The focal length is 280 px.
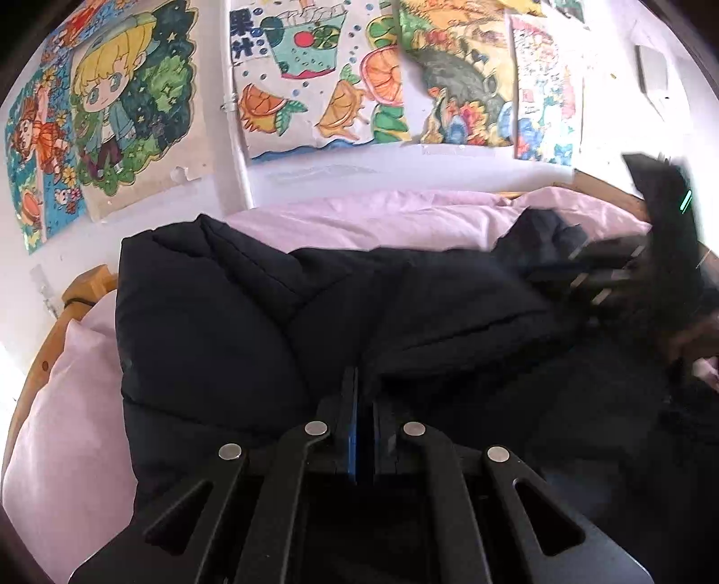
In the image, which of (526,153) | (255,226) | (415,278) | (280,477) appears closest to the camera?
(280,477)

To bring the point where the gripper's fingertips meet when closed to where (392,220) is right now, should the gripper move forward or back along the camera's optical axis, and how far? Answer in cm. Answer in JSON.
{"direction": "forward", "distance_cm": 16.2}

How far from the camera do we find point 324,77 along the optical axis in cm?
29.7

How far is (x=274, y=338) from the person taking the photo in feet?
0.428

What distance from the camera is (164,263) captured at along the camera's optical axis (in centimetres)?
13.5

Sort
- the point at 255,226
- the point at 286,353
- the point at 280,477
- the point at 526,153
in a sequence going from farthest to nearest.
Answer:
the point at 526,153, the point at 255,226, the point at 286,353, the point at 280,477

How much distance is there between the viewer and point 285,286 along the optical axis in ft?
0.482

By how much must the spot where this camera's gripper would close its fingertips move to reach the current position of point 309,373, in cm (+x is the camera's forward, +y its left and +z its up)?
(-0.9, 2.4, 0.3)

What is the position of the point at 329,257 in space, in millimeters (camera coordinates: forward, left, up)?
(164, 19, 27)

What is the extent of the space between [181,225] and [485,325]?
19.8 centimetres

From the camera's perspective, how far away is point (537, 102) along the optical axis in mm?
391

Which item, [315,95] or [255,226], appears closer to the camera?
[255,226]

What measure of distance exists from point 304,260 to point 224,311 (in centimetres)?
5.7

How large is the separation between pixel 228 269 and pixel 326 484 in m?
0.129

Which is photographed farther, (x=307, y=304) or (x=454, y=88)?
(x=454, y=88)

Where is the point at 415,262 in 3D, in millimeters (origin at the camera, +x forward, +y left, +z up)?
(161, -32, 24)

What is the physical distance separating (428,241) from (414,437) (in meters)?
0.225

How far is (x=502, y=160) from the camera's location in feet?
1.493

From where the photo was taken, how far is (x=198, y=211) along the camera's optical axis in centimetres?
34.7

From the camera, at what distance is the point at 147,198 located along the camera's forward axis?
11.96 inches

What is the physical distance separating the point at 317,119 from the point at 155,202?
271 millimetres

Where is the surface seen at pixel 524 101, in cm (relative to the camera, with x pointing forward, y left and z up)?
(38.6, -33.4, 41.7)

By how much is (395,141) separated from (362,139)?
5.5cm

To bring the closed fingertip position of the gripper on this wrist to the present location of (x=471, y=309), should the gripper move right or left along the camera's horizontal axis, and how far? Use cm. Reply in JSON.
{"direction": "right", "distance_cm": 5.5}

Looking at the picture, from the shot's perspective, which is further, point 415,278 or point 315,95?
point 315,95

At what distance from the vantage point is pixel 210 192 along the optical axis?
1.115ft

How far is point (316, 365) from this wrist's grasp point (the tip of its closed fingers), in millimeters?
23
